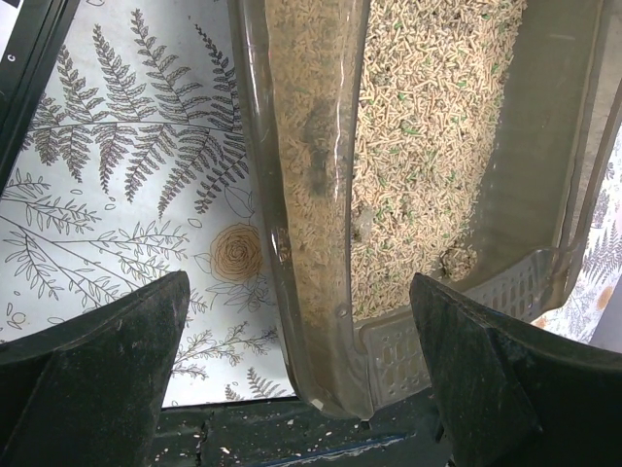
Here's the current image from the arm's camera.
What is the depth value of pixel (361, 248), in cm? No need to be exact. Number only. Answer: 28
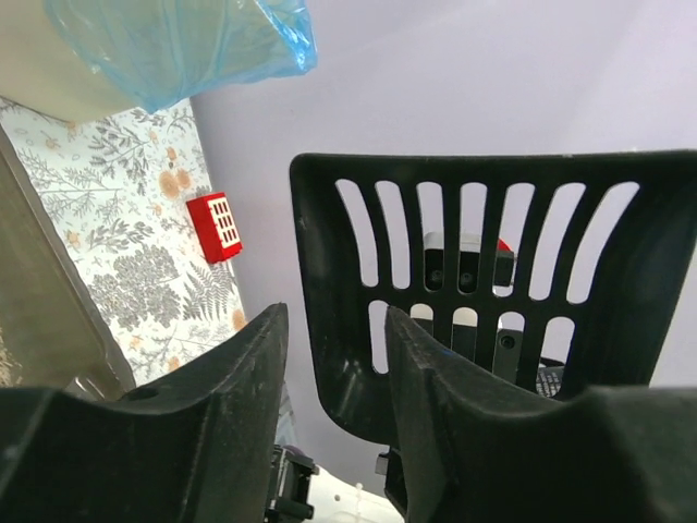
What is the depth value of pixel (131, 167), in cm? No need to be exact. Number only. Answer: 53
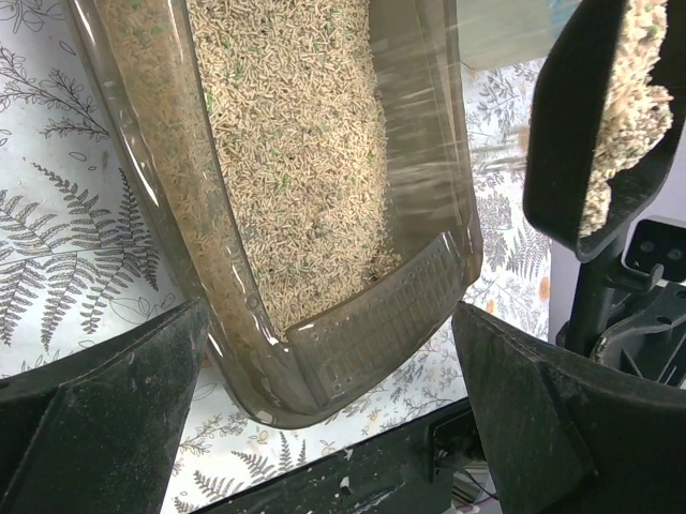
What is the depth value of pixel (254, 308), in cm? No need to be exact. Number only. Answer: 22
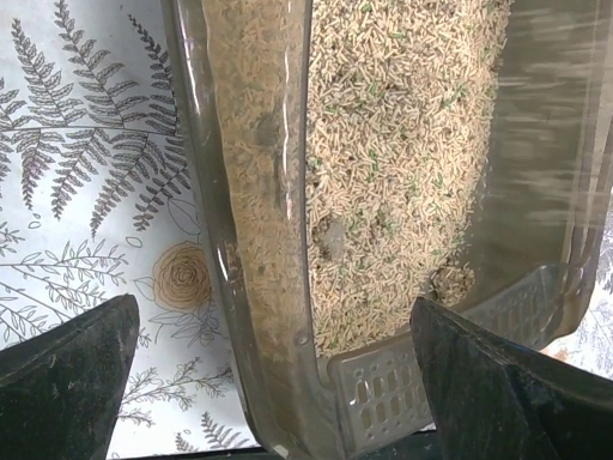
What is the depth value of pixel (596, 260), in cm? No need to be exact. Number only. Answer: 32
